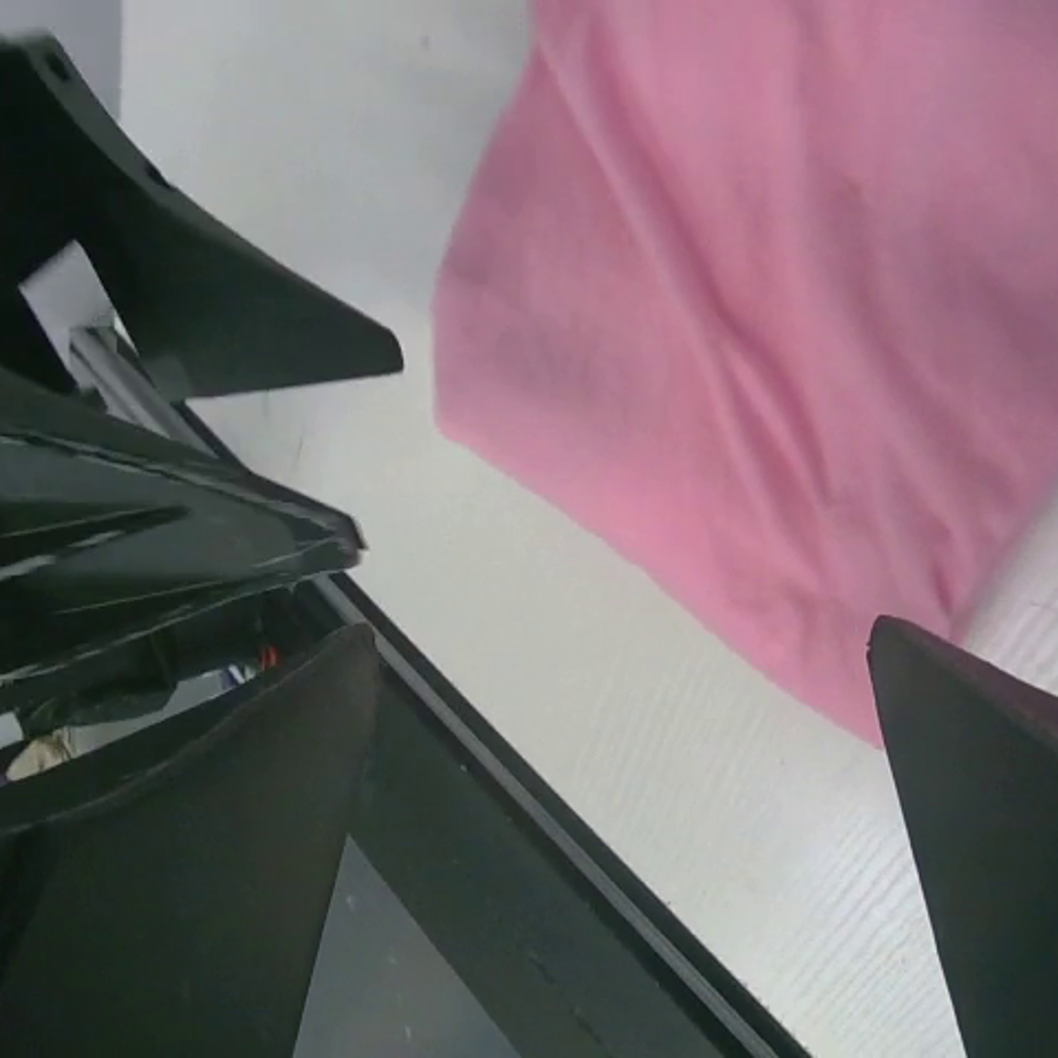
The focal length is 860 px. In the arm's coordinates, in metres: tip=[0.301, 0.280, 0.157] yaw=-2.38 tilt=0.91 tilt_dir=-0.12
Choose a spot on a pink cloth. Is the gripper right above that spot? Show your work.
Pink cloth: at (807, 274)
Going straight down, the gripper lands at: (948, 498)
Error right in the image ~ -0.051 m
Error up in the image ~ 0.068 m
Image right, in the arm's axes = (cos(yaw), sin(yaw)) = (cos(-2.38), sin(-2.38)) = (-0.724, -0.690)
Image up, in the arm's axes = (-sin(yaw), cos(yaw)) = (0.690, -0.724)
Move = error right * image right + error up * image up = -0.051 * (-0.724, -0.690) + 0.068 * (0.690, -0.724) = (0.084, -0.014) m
Goal = tip + move = (0.301, 0.280) + (0.084, -0.014) = (0.385, 0.266) m
Distance to move = sqrt(0.084**2 + (-0.014)**2) = 0.085 m
Lined up (within 0.02 m)? 0.085 >= 0.02, so no
